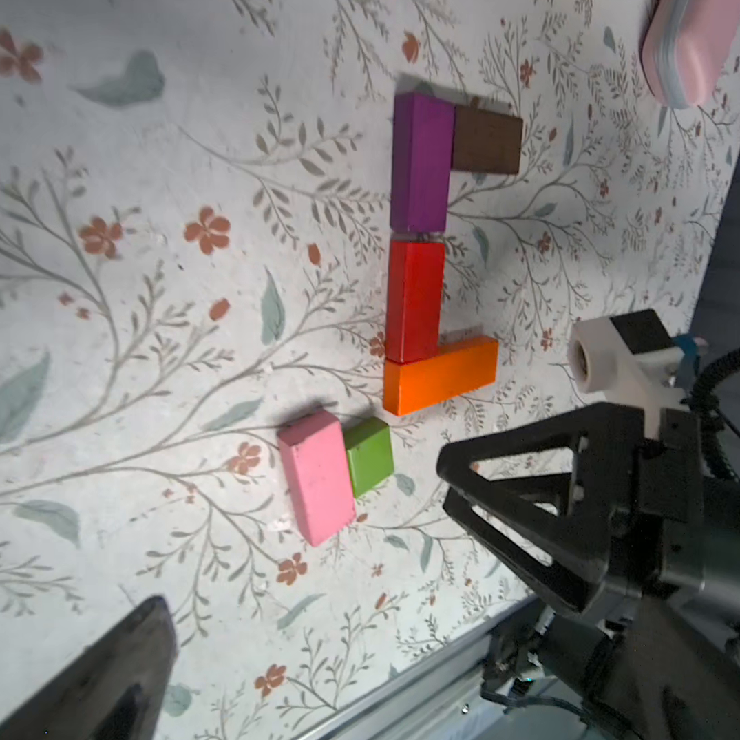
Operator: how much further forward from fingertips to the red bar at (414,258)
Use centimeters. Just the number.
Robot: 16.8
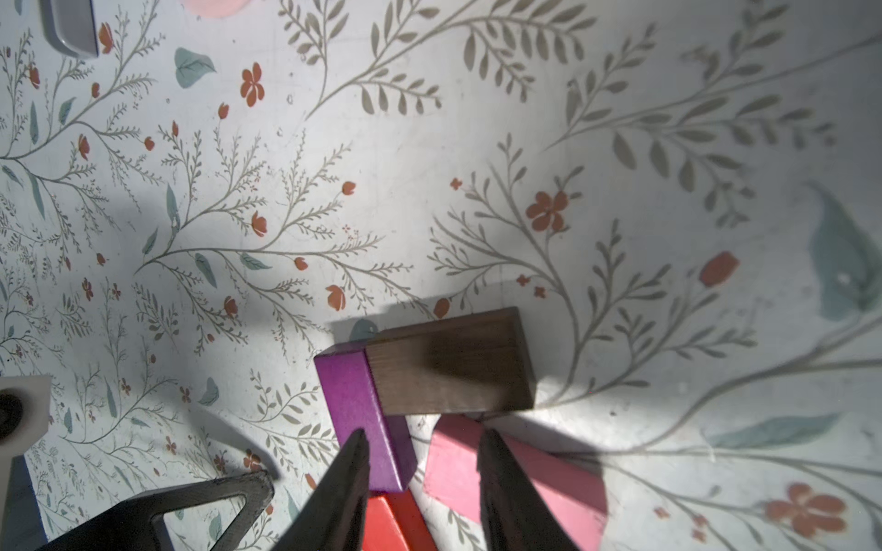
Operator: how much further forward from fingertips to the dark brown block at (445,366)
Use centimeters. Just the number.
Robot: 2.1
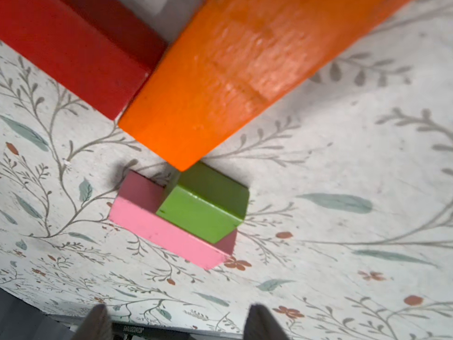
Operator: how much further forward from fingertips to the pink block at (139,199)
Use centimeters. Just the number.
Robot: 5.5
